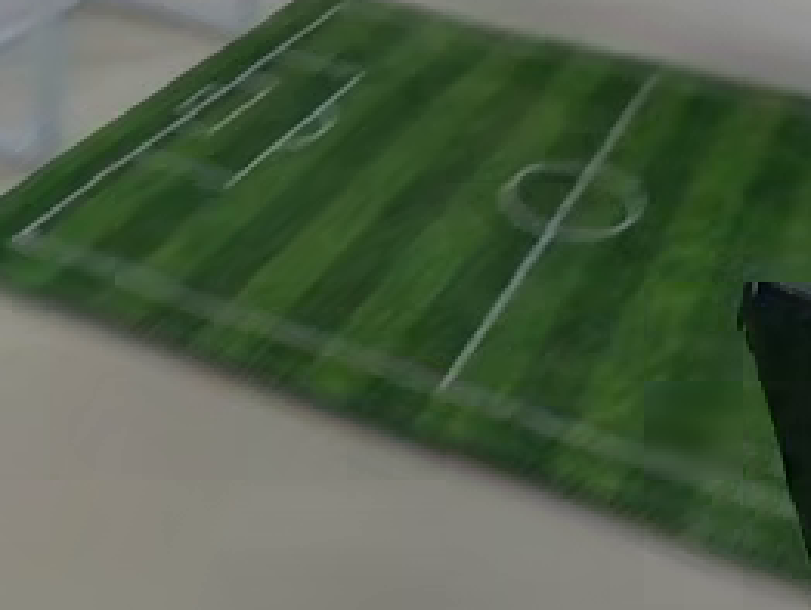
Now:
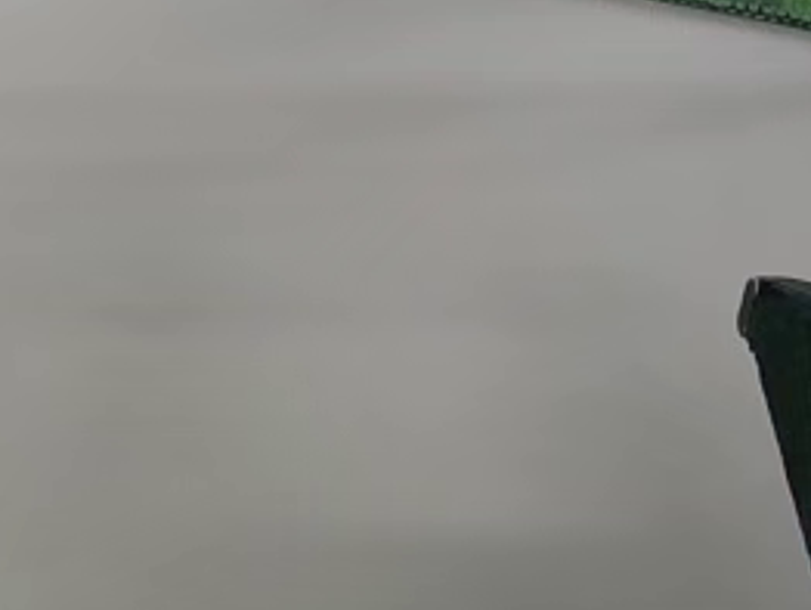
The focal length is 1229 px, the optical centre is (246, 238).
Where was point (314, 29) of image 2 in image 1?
[337, 563]
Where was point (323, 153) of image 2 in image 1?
out of view
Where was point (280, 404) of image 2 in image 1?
out of view
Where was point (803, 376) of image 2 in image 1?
on the gripper
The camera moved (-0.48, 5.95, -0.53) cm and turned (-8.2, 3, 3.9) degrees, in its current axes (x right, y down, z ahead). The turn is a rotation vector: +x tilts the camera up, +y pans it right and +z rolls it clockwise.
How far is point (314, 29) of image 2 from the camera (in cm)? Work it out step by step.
Same point in image 1: (337, 563)
Lens distortion: small
Corrected for the turn = (337, 563) rotated by (8.2, -3, -3.9) degrees = (286, 375)
Disparity in y = 375 - 29 = 346 px
Pixels from centre = 375 - 238 = 137 px
Depth = (focal length * move down - pixels from centre * move ahead) / disparity = (1229 * 5.95 - 137 * (-0.53)) / 346 = (7312.55 - (-72.61)) / 346 = 7385.16 / 346 = 21.3 cm
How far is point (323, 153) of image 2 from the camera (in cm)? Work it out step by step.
Same point in image 1: out of view, so can't triangulate
Depth: about 18.2 cm
